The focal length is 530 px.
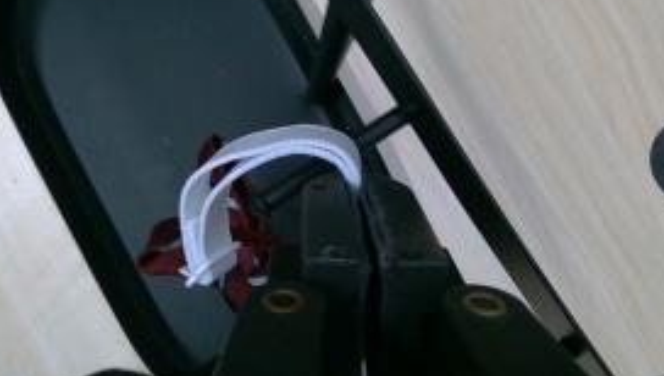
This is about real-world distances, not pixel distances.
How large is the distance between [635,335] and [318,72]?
0.807 ft

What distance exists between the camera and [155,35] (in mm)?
288

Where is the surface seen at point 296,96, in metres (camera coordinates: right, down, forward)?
(-0.020, -0.051, 0.296)

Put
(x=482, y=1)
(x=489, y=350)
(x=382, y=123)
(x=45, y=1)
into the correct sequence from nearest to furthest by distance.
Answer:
1. (x=489, y=350)
2. (x=382, y=123)
3. (x=45, y=1)
4. (x=482, y=1)

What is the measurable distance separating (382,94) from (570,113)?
11.2 centimetres

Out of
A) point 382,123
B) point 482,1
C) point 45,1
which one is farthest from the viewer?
point 482,1

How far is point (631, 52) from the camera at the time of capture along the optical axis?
1.063ft

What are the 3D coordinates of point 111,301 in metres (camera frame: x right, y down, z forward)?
(-0.122, 0.063, 0.286)

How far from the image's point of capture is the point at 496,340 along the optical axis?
0.213ft

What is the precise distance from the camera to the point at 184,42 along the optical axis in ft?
0.952

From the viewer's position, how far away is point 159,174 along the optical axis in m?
0.288

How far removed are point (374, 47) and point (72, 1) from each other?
23.9cm

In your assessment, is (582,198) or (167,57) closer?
(167,57)

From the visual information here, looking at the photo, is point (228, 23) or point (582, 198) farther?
point (582, 198)

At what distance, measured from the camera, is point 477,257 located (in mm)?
311

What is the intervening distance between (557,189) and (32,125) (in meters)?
0.300

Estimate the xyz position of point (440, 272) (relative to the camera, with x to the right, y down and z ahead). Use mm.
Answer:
(15, 12, 77)

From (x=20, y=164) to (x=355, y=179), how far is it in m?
0.245

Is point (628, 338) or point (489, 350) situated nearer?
point (489, 350)

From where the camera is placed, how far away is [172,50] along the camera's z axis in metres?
0.289

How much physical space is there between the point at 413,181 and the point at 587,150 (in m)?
0.105

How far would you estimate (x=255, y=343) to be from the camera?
0.207 ft

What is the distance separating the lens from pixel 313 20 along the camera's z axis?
30.2 cm
